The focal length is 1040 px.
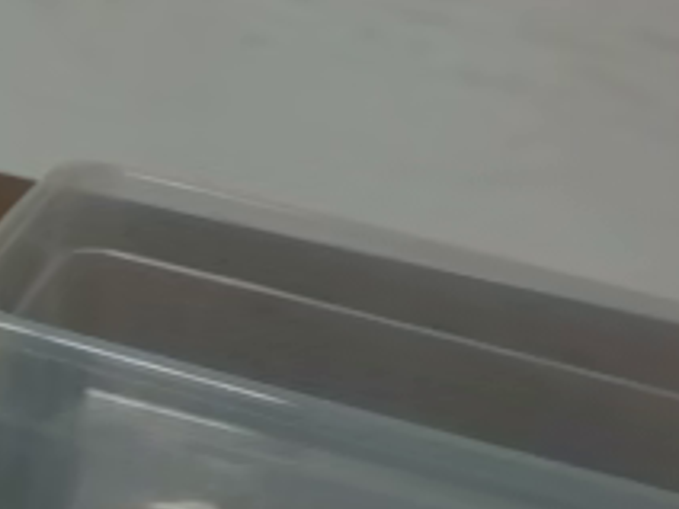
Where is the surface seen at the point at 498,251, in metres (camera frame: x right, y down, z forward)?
(0.088, -0.001, 0.635)

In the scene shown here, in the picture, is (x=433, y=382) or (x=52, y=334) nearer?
(x=52, y=334)

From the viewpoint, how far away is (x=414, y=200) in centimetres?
62.3

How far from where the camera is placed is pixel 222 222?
387 millimetres

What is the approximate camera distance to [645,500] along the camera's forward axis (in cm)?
27.8

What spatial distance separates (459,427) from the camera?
41.5cm

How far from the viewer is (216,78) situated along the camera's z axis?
0.590 metres

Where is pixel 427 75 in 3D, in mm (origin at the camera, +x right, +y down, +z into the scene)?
(44, -96, 592)

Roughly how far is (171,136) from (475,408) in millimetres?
273

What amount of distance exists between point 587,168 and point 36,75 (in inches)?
12.28

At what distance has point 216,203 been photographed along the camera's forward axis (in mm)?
390

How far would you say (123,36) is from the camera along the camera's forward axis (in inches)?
22.81

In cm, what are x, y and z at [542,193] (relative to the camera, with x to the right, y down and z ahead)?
(10.9, -3.3, 62.0)

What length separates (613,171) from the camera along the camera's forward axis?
0.615m

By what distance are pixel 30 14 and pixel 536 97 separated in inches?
11.05

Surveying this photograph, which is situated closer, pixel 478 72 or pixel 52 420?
pixel 52 420

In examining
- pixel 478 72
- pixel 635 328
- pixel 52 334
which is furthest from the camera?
pixel 478 72

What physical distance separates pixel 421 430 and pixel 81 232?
0.159 m

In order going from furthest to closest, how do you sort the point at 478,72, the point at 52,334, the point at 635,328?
the point at 478,72
the point at 635,328
the point at 52,334

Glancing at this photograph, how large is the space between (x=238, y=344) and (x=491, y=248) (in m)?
0.263

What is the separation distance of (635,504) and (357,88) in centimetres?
35.7

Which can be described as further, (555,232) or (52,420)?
(555,232)

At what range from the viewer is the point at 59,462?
11.45 inches
